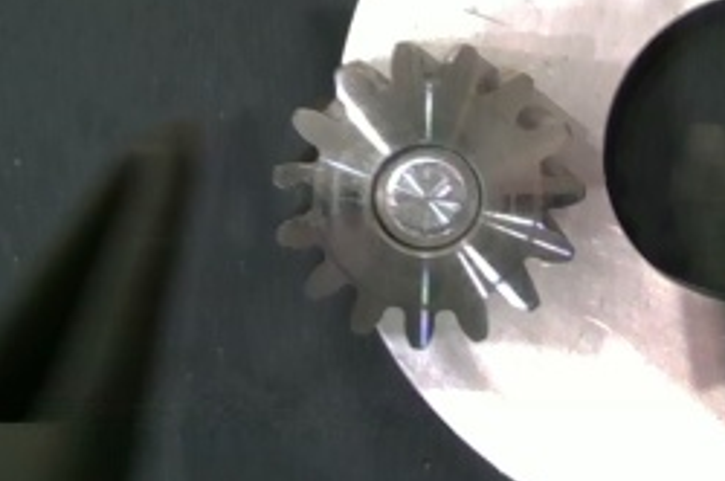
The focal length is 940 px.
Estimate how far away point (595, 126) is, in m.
0.151
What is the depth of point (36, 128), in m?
0.162
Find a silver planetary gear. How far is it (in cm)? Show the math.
Pixel: (436, 178)
Edges: (429, 53), (429, 343)
Apparent span = 343 - 53 = 290 px
Real span ≈ 3.8 cm
Distance = focal length · real span / apparent span = 940 · 3.8 / 290 = 12.3 cm
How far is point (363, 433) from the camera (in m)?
0.169
